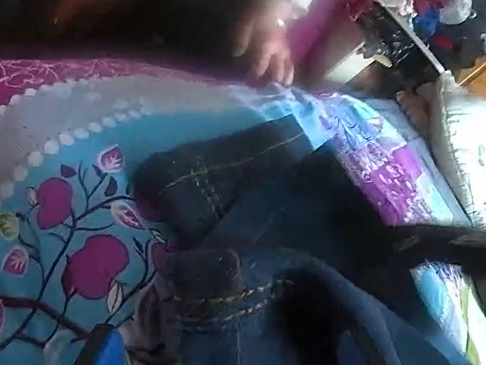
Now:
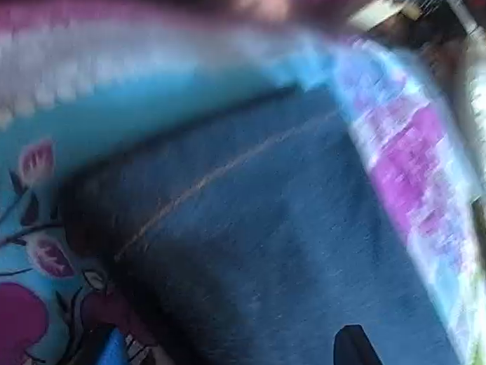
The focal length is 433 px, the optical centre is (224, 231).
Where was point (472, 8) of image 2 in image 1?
[440, 51]
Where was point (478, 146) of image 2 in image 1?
[459, 180]
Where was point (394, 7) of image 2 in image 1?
[366, 59]
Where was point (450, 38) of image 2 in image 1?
[423, 83]
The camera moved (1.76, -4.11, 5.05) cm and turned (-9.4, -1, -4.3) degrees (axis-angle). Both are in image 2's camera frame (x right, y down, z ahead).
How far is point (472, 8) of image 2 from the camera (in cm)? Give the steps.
Same point in image 1: (440, 51)
Lens distortion: too large to triangulate
Estimated depth: about 119.7 cm
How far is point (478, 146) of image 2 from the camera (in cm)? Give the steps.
Same point in image 1: (459, 180)
Lens distortion: too large to triangulate
Estimated depth: about 107.6 cm
